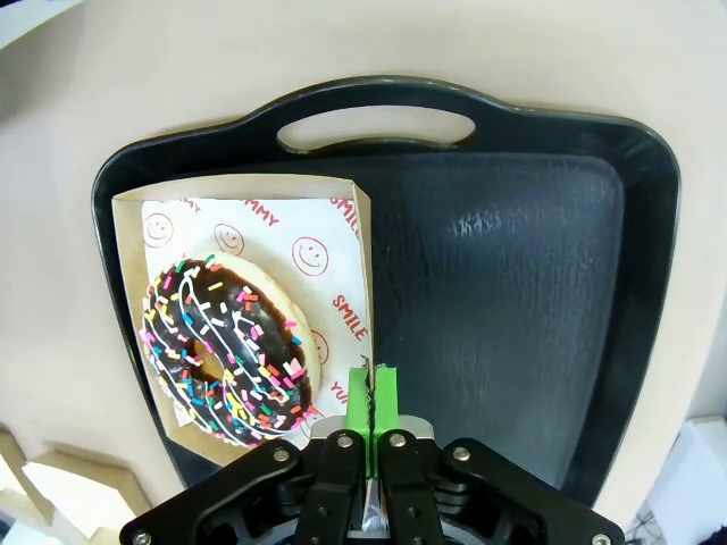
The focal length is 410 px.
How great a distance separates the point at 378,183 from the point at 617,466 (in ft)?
0.863

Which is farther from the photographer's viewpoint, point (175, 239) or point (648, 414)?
point (648, 414)

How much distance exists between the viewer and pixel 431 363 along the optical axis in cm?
21.8

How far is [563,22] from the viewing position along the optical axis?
0.500ft

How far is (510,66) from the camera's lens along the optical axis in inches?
6.47

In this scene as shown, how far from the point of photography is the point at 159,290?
172 mm

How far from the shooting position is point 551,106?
168 millimetres

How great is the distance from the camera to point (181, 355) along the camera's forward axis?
0.584 feet

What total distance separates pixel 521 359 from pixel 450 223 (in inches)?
3.41

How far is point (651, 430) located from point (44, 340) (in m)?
0.460

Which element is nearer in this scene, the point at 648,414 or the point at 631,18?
the point at 631,18

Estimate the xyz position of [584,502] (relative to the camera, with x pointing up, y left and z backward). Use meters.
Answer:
(-0.159, -0.159, -0.238)

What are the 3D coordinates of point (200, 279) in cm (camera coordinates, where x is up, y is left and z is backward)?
(0.1, 6.9, -16.3)

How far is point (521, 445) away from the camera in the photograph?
0.234m

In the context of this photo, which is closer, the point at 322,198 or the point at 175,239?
the point at 322,198

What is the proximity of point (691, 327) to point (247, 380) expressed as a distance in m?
0.259

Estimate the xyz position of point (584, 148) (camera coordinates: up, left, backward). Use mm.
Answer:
(62, -102, -164)

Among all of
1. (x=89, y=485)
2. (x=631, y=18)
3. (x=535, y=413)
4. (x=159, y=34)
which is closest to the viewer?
(x=631, y=18)

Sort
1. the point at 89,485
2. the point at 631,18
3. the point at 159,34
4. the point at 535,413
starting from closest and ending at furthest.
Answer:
the point at 631,18, the point at 159,34, the point at 535,413, the point at 89,485

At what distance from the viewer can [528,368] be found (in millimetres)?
214

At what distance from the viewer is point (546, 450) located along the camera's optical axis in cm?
23.5

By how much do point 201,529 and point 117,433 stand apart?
0.271m

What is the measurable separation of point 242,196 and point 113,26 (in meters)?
0.144
